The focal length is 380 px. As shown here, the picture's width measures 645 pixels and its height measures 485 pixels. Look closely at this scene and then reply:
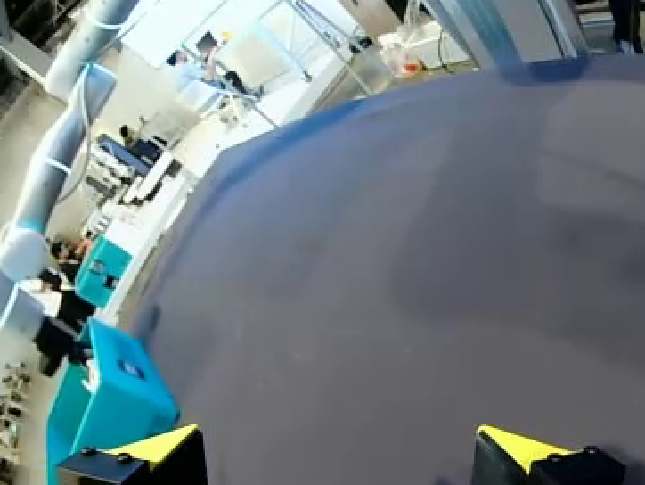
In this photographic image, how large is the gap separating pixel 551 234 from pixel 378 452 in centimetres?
23.9

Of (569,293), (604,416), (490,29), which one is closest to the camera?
(604,416)

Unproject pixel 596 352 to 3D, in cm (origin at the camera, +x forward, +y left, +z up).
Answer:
(20.6, -19.2, -7.1)

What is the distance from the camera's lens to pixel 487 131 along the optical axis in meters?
0.415

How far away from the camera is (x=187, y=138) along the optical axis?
5.277m

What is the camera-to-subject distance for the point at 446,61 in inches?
84.50

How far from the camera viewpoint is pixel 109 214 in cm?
402.5

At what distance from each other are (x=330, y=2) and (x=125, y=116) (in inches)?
148.73

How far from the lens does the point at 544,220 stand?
297mm

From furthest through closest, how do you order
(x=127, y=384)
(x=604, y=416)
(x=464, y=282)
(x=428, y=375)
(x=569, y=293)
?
(x=127, y=384), (x=464, y=282), (x=428, y=375), (x=569, y=293), (x=604, y=416)

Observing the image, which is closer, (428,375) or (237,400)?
(428,375)

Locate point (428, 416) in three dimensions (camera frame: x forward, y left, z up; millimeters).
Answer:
(268, -84, -137)

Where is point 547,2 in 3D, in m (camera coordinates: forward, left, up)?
(0.594, -0.475, 0.549)

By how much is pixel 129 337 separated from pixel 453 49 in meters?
2.278

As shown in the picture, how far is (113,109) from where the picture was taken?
5065 millimetres

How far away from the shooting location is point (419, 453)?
0.252 meters

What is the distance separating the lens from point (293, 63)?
321.6 centimetres

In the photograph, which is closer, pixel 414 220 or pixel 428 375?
pixel 428 375

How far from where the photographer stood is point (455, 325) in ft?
0.991

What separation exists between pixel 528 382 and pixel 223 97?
4.156 meters

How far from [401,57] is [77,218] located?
219.41 inches

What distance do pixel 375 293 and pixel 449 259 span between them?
0.287 ft

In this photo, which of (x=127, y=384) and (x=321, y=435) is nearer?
(x=321, y=435)
